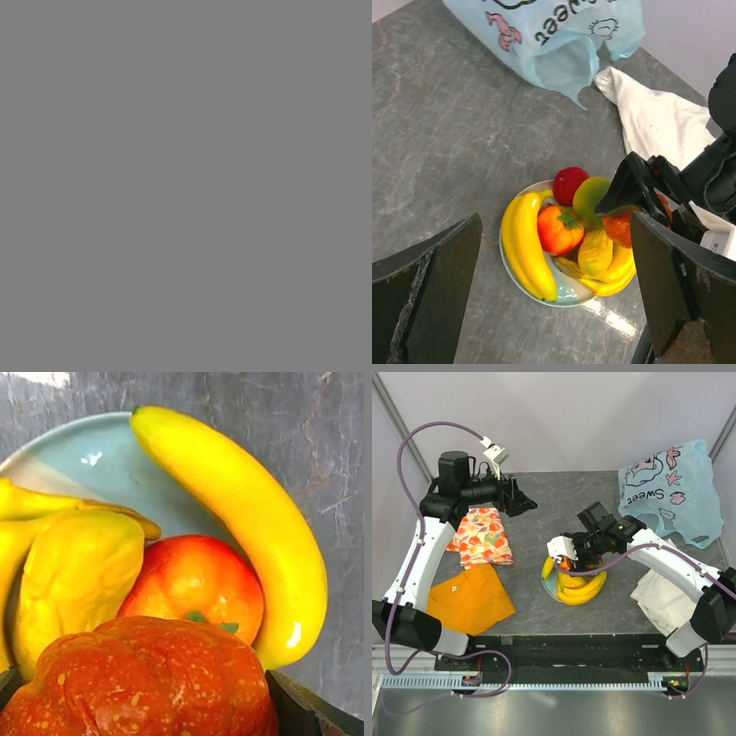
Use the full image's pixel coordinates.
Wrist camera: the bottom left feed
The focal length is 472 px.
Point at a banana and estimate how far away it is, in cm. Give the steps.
Location: (248, 526)
Opposite edges: (187, 415), (313, 644)
Size in the image = √((313 - 187)² + (644 - 415)²) = 261 px
Actual size ≈ 13.4 cm
Distance = focal length · actual size / size in the image = 472 · 13.4 / 261 = 24.2 cm
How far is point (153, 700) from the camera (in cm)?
10.1
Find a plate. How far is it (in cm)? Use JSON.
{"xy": [79, 460], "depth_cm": 26.4}
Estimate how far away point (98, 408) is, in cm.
26.7
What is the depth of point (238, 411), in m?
0.286
